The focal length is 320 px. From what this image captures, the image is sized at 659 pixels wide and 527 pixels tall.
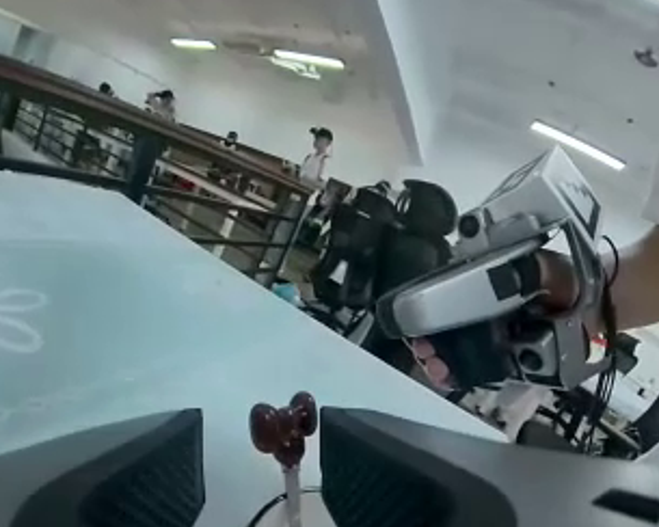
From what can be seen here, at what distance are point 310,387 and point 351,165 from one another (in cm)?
498.5

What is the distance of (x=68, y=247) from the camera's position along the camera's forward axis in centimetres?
35.3

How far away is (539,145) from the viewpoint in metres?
4.303

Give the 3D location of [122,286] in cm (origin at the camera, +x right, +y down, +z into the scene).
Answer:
(-25.5, 3.0, 35.2)

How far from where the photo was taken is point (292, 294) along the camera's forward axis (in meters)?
2.124

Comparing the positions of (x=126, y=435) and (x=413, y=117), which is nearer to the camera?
(x=126, y=435)

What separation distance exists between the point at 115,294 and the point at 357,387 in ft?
1.083

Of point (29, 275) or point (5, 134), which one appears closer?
point (29, 275)

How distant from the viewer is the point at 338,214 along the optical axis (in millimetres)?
2341

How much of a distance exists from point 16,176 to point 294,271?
3034mm

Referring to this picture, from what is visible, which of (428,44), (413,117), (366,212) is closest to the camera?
(366,212)

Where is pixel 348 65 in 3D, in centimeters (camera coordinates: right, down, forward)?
(38.8, -301.6, 459.5)

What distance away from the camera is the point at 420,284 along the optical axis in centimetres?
17.9

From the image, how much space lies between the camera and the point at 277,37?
437.5 centimetres

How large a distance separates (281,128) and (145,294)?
16.566 ft

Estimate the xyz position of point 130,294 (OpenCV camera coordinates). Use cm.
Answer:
(-23.7, 4.0, 34.5)

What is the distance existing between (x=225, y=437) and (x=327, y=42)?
5136mm

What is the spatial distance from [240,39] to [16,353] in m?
5.729

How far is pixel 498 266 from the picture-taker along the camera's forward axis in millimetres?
176

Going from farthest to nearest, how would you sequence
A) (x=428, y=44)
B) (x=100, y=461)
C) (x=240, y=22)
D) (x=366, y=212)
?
(x=240, y=22), (x=428, y=44), (x=366, y=212), (x=100, y=461)

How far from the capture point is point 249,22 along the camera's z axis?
414.6 centimetres

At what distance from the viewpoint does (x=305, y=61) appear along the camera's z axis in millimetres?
4447

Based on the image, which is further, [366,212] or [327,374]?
[366,212]
